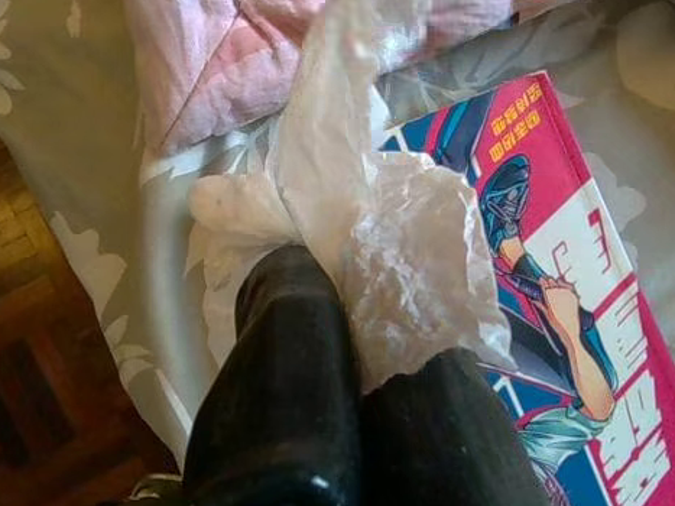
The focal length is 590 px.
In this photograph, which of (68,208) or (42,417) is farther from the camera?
(42,417)

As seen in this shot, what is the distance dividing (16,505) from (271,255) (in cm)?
69.9

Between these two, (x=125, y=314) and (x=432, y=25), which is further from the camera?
(x=125, y=314)

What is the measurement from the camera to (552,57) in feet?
0.828

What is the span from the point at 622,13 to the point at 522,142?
7.9 cm

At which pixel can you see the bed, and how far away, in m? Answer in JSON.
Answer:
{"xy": [22, 77], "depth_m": 0.247}

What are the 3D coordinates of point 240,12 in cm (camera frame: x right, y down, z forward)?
(-3.4, -8.4, 19.8)

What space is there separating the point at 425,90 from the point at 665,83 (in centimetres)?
11.3

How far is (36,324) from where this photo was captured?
65.0 cm

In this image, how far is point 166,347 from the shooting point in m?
0.239

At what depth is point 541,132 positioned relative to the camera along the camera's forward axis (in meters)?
0.245

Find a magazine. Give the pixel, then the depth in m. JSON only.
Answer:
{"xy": [586, 307], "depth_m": 0.248}

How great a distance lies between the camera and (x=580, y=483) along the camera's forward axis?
0.809 feet

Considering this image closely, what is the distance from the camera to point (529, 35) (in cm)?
24.9

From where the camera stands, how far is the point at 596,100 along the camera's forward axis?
257 millimetres

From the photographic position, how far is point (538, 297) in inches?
9.65

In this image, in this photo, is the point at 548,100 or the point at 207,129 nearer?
the point at 207,129

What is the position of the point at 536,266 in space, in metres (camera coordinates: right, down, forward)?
(0.083, 0.006, 0.245)

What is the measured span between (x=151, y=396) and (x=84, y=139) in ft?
0.371
